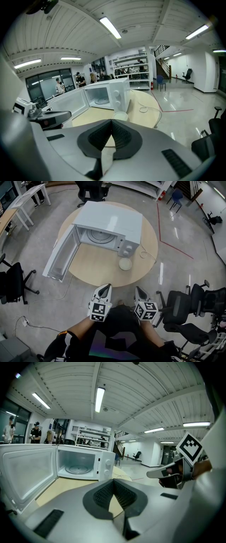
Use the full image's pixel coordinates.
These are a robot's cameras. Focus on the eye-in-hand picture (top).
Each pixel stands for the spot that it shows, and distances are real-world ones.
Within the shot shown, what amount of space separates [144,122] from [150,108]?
6.19 inches

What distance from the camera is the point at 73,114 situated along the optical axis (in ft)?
1.416

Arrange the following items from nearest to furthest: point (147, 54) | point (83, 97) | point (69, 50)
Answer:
point (83, 97) → point (69, 50) → point (147, 54)

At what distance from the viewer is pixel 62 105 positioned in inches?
14.02

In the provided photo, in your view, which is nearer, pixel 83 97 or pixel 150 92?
pixel 83 97

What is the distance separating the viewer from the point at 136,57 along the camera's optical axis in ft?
7.491

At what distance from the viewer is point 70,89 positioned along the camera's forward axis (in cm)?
383.8

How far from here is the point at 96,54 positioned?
3.390m

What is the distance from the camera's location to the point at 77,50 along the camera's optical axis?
2.151m

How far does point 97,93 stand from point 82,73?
4.689 meters

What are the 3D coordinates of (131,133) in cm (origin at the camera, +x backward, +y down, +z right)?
(-5.7, 5.2, 2.5)

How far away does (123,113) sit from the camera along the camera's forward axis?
0.352 metres

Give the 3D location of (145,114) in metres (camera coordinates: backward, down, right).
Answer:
(-0.349, 0.162, 0.255)

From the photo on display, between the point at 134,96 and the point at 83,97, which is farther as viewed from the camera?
the point at 134,96

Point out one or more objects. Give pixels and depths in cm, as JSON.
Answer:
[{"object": "bowl", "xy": [120, 115], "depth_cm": 33.8}]

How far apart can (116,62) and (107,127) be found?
349.7 centimetres

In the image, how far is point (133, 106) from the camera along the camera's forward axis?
47.0cm

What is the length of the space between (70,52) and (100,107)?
3184 mm
